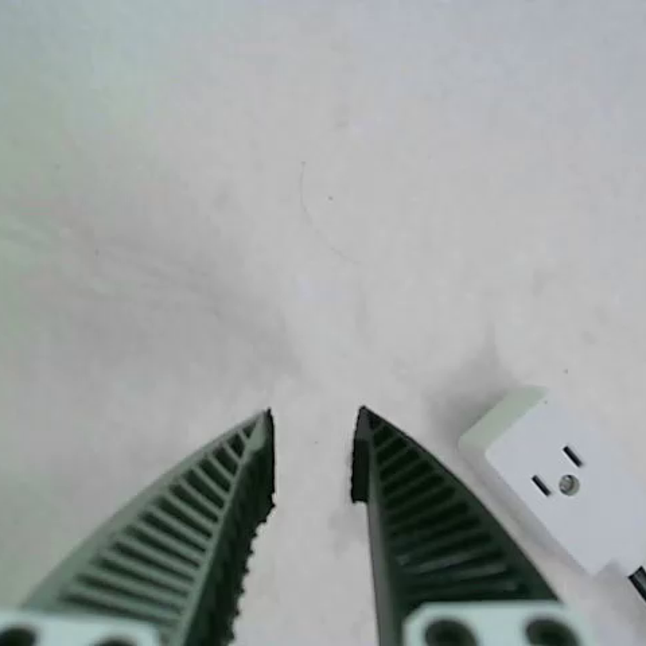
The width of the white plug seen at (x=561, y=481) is 1.1 inches.
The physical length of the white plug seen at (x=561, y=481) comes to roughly 2.2 inches.
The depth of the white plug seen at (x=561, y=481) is 6.3 inches.
